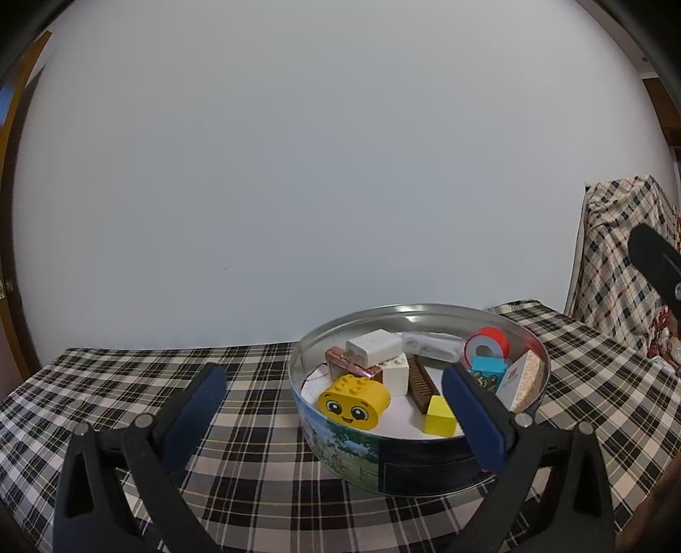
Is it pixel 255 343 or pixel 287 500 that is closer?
pixel 287 500

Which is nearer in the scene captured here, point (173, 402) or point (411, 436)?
point (173, 402)

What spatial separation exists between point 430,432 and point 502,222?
0.424 metres

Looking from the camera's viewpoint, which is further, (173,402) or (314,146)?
(314,146)

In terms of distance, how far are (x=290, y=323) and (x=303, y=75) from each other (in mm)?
431

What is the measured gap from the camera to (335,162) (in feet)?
1.229

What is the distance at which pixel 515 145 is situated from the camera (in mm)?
377

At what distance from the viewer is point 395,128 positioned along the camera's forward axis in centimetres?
36.2

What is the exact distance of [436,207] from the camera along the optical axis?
15.91 inches

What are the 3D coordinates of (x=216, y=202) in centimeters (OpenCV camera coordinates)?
(-19.1, -14.5, 37.8)

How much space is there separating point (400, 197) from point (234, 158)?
279mm

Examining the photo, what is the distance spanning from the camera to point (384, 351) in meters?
0.252

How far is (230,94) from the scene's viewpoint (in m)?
0.324

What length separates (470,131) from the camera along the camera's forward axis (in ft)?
1.203

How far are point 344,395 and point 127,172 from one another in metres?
0.530

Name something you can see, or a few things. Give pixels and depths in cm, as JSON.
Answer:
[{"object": "checked tablecloth", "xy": [128, 383], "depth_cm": 29.8}, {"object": "yellow smiley brick", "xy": [353, 402], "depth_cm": 21.2}]

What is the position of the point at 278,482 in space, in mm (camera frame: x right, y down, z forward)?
(-45, 156, 168)

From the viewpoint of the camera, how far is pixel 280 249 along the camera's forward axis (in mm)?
405
